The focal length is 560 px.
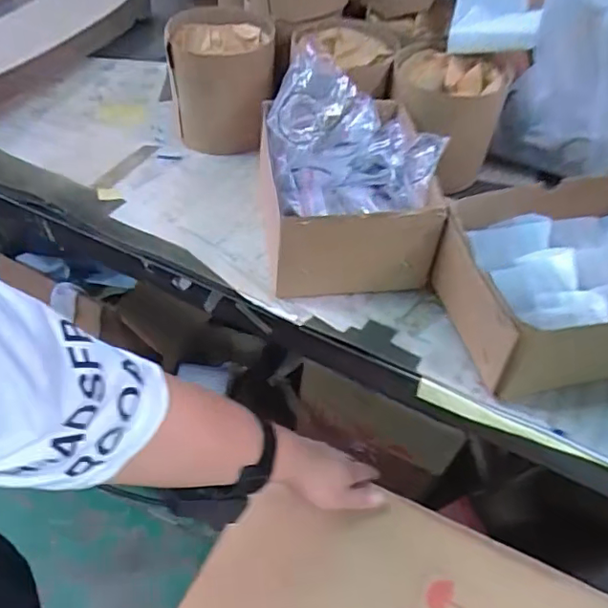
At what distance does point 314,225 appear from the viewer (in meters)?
0.474

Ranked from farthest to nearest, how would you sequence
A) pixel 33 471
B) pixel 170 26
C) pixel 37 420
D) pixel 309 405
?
pixel 309 405 > pixel 170 26 > pixel 33 471 > pixel 37 420

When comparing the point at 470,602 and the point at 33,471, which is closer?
the point at 33,471

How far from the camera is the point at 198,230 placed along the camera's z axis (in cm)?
58.3

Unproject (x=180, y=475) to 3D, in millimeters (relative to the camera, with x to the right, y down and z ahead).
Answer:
(-89, 123, 381)

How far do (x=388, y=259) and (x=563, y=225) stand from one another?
17.0cm

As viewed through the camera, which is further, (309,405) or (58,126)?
(309,405)

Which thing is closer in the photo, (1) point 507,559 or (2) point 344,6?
(1) point 507,559

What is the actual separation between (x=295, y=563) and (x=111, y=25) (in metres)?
0.779

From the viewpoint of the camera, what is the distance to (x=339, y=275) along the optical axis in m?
0.520

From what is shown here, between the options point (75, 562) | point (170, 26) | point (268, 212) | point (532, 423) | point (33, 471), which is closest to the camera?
point (33, 471)

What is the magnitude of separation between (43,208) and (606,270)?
546mm

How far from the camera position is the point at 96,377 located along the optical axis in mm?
275

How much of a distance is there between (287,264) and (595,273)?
0.870 ft

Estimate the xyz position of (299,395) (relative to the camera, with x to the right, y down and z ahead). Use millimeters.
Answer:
(-7, 133, 786)

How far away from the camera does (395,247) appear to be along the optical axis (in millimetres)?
500

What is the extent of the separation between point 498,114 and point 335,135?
7.20 inches

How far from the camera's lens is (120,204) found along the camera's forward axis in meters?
0.604

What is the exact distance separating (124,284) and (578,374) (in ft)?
2.021

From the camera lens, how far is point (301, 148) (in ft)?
1.828

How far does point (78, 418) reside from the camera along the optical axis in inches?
10.50

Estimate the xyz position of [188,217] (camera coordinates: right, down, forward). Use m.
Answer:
(-0.122, -0.088, 0.592)

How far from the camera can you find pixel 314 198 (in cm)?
53.6
